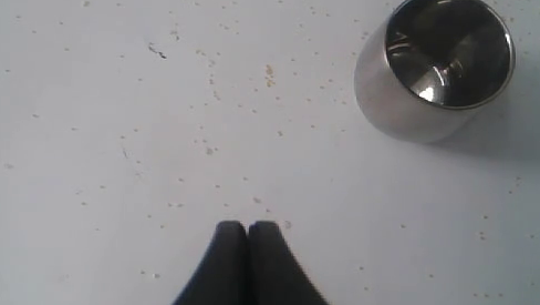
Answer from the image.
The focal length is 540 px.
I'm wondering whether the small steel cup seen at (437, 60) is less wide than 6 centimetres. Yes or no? No.
